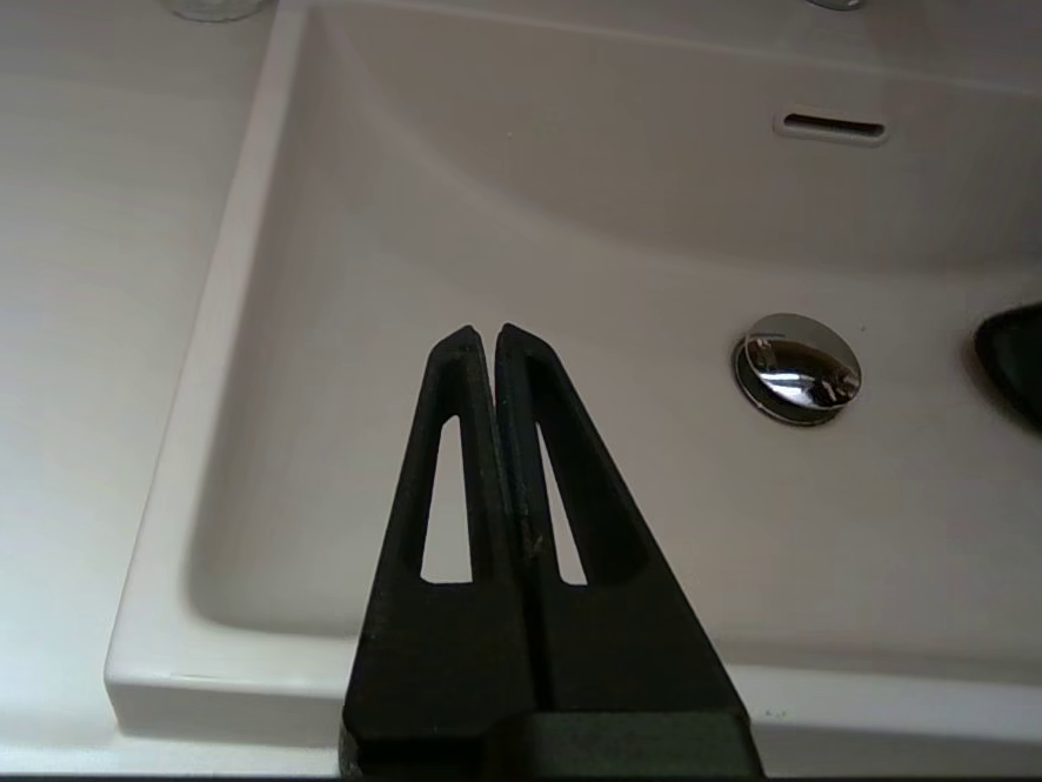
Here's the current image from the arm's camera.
With axes x right, y down, z forward, give the vector in millimeters that goes from the camera to the chrome drain plug.
(213, -17, 434)
